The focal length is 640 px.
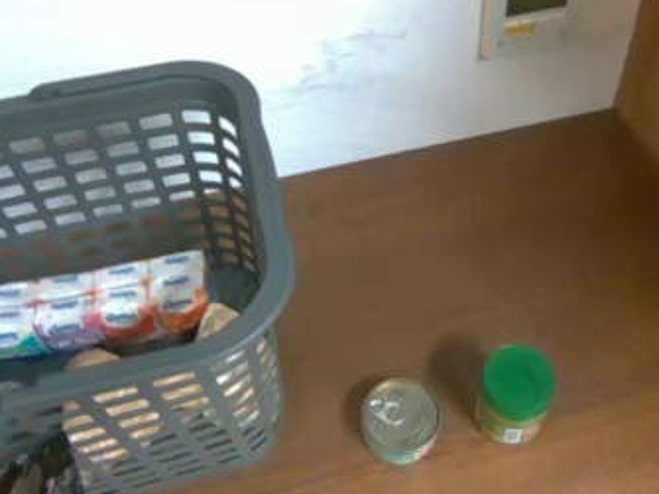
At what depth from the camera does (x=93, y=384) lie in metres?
0.398

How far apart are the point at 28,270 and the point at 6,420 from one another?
320 mm

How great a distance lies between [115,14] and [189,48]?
7.8 centimetres

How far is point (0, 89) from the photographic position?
703 millimetres

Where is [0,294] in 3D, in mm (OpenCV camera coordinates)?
(-314, 45, 665)

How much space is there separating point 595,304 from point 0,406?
0.573 metres

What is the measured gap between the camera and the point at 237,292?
0.710 meters

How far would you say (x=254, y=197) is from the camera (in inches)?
18.57

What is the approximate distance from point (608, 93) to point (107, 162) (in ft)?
2.202

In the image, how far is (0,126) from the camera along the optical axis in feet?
1.862

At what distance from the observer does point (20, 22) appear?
65.2cm

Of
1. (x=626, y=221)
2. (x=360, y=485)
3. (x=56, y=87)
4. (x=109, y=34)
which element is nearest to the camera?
(x=56, y=87)

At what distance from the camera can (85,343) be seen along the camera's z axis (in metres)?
0.665

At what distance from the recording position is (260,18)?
2.264 feet

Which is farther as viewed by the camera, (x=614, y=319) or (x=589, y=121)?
(x=589, y=121)

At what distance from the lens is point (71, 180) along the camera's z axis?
624mm

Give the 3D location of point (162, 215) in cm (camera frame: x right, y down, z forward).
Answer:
(-16.7, -3.3, 68.0)

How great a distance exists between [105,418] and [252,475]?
0.714 ft

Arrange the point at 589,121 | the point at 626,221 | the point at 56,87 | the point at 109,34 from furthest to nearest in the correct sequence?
the point at 589,121
the point at 626,221
the point at 109,34
the point at 56,87

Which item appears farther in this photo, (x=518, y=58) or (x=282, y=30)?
(x=518, y=58)

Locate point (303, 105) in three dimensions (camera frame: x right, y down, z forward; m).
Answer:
(-0.028, -0.173, 0.787)

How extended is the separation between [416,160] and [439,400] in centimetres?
35.1

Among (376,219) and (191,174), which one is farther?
(376,219)
